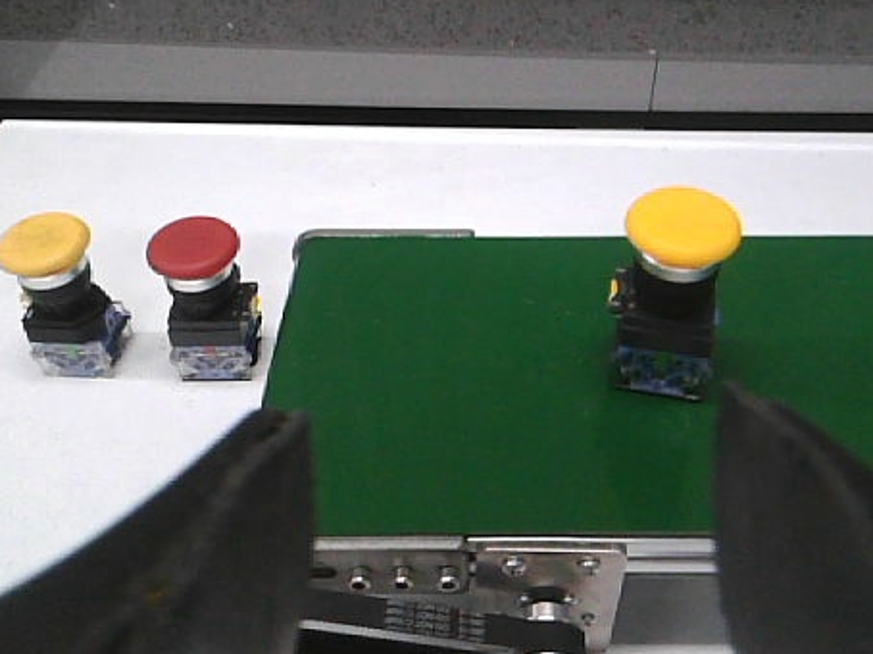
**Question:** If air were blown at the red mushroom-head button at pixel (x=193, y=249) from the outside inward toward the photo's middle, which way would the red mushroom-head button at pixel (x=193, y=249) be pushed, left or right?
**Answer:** Right

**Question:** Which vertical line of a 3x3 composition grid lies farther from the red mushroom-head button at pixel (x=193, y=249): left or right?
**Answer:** Right

